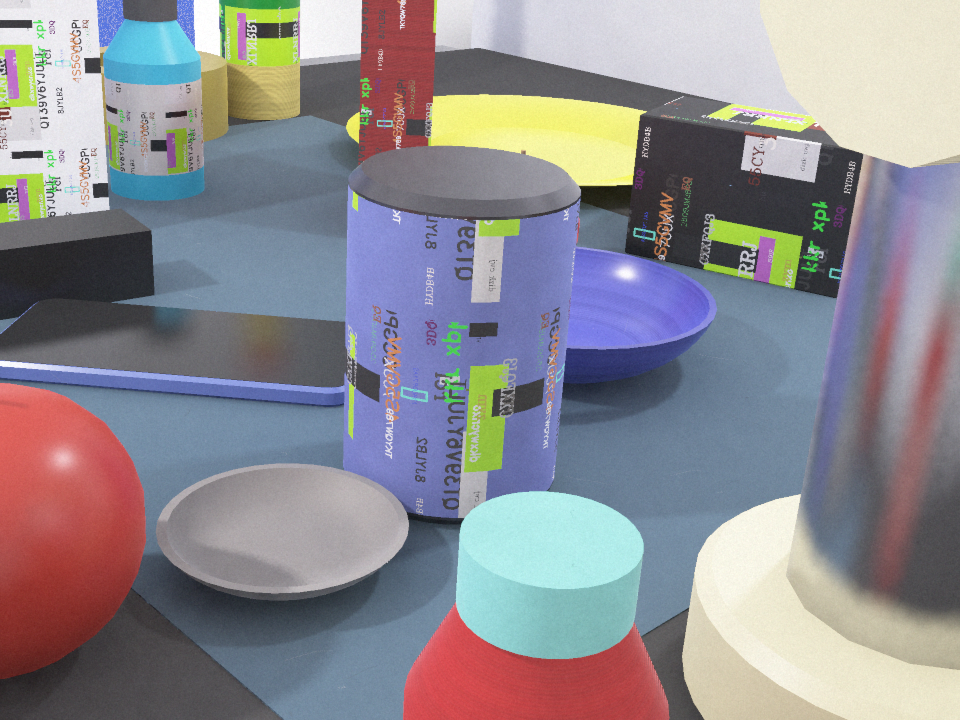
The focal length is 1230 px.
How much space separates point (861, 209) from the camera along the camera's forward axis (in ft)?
0.919

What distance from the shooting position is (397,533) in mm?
372

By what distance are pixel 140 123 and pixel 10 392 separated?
41.9cm

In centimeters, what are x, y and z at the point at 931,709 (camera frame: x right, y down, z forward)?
(10.1, 7.8, 27.6)

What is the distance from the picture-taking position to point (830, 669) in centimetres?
28.8

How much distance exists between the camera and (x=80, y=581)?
298 mm

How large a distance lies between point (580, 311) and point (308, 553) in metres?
0.237

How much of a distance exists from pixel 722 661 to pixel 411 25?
1.375 ft

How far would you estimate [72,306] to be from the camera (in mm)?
538

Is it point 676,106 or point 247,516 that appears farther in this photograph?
point 676,106

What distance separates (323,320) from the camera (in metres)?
0.540

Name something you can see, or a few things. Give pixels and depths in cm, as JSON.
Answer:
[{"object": "phone", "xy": [177, 352], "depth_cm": 49.9}, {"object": "bowl", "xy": [282, 530], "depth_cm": 38.7}]

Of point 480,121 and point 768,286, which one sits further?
point 480,121

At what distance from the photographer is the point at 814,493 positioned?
1.000ft

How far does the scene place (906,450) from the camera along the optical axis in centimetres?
27.6

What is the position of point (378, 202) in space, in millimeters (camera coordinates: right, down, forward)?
(-30, -47, 367)

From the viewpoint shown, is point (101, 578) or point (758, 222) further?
point (758, 222)

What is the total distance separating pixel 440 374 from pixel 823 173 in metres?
0.314
